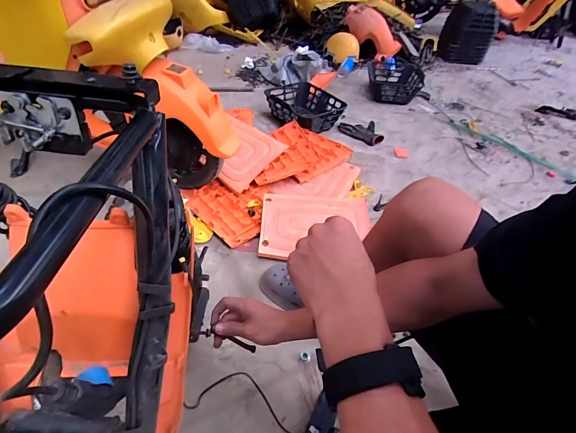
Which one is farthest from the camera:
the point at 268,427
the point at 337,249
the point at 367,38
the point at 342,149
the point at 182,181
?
the point at 367,38

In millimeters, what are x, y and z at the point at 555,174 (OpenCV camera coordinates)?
(1074, -167, 1433)

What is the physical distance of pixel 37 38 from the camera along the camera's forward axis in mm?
800

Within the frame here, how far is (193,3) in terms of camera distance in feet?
7.10

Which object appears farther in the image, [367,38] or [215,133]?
[367,38]

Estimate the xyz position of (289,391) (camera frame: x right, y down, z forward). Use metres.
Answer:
(0.002, 0.361, 0.687)

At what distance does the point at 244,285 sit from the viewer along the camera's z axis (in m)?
0.89

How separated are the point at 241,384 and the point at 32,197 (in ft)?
2.76

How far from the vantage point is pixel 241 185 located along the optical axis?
111.3cm

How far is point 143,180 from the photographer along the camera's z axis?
0.961 ft

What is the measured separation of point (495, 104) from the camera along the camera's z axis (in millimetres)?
1959

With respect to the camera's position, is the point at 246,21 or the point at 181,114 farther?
the point at 246,21

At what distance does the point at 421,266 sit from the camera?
43.6cm

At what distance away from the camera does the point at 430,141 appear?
158.6cm

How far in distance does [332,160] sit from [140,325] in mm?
1070

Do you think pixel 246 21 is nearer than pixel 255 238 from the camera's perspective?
No

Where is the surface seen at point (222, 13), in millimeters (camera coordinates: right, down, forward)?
(-465, -1418, 2387)

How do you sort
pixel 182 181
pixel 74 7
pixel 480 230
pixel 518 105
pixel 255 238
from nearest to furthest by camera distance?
pixel 480 230 → pixel 74 7 → pixel 255 238 → pixel 182 181 → pixel 518 105

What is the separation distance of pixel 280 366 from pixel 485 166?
4.042 ft

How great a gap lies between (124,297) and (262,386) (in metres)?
0.43

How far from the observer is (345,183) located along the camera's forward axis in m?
1.23

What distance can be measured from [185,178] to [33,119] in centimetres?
81.3

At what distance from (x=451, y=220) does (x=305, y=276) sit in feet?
0.85
